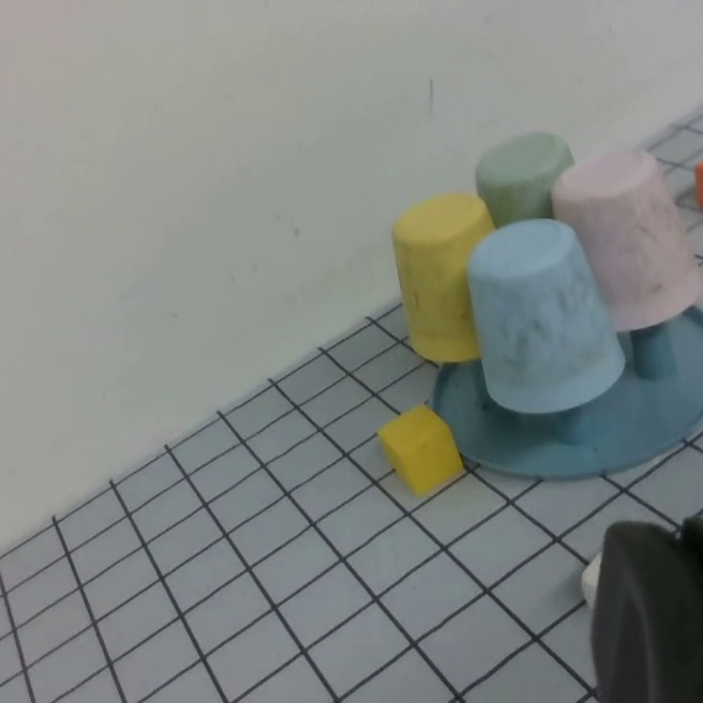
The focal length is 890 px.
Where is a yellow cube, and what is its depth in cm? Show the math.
Location: (418, 440)
Edges: (402, 414), (441, 483)
Size in pixels = √((441 − 402)² + (483 − 414)²) = 79 px
True size ≈ 5.4 cm
Depth = focal length × true size ÷ size in pixels = 890 × 5.4 ÷ 79 = 60.8 cm
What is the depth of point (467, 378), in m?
0.684
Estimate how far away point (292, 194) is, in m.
0.717
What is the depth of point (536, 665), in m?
0.471
